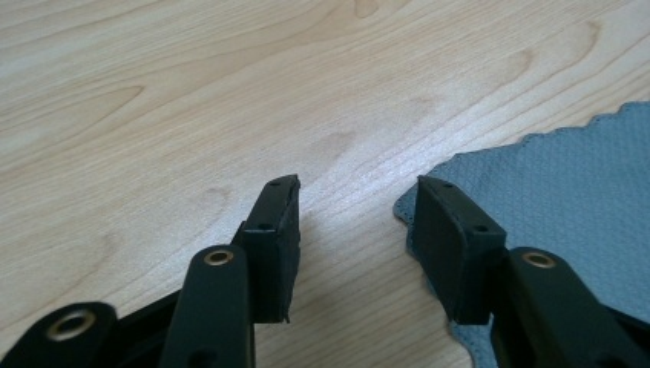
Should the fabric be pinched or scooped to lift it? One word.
Pinched
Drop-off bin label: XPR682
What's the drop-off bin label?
The drop-off bin label is XPR682.
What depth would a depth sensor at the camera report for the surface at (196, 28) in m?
0.15
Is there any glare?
Yes, there is a soft, pale reflection on the surface near the middle of the image.
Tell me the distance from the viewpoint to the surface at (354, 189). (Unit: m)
0.12
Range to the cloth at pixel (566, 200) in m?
0.11
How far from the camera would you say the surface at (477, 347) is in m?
0.09
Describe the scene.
Two black gripper fingers reach in from the bottom of the view over a light surface with a wood-grain pattern. A blue-grey textured cloth with a zigzag edge lies on the right, partly behind the right finger. The gap between the fingers is empty.
